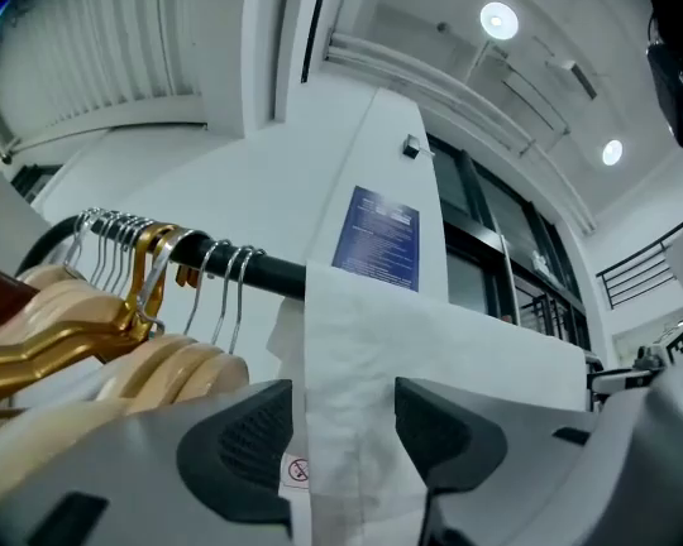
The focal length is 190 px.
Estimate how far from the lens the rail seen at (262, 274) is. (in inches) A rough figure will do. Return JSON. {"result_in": 5}
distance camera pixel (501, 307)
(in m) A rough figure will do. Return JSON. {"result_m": 1.21}
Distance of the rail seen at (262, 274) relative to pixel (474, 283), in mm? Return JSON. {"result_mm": 1663}
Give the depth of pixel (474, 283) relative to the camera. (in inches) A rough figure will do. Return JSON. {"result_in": 53}
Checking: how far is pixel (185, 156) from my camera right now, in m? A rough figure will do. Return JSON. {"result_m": 0.67}
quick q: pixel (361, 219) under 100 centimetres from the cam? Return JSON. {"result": true}
